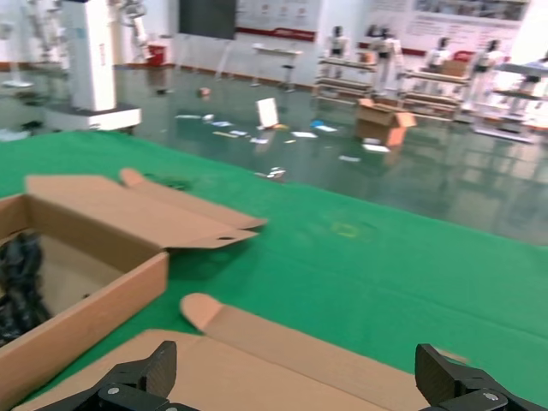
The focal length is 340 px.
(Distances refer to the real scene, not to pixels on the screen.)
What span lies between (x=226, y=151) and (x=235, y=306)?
122.40 inches

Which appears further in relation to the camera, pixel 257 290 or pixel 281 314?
pixel 257 290

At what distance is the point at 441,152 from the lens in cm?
427.8

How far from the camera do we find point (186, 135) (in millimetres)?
3693

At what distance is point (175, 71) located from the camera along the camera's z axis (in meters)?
6.950

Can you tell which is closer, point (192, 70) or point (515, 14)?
point (515, 14)

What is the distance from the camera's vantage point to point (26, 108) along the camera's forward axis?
377.4cm

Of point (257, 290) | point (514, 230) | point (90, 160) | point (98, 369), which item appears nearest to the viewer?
point (98, 369)

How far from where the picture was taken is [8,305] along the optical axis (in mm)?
299

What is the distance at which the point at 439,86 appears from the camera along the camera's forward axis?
17.641ft

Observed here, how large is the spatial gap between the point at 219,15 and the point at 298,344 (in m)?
6.993

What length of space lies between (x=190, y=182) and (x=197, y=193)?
58 mm

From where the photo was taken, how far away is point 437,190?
3.171 m

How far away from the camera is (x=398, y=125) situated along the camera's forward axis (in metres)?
4.036

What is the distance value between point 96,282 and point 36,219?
0.506 feet

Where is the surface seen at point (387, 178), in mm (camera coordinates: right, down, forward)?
(1097, -287, 3297)

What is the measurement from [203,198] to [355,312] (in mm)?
346

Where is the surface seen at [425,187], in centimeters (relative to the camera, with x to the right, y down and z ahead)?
(142.9, -19.8, 320.2)

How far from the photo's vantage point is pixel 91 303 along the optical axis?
0.925ft

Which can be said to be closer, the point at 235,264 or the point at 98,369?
the point at 98,369

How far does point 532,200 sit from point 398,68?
125.33 inches

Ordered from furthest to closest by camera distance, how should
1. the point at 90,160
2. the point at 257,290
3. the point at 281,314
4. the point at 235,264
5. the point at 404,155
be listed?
the point at 404,155
the point at 90,160
the point at 235,264
the point at 257,290
the point at 281,314

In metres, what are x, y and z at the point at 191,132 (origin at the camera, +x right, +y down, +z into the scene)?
(-0.963, -0.860, 3.824)
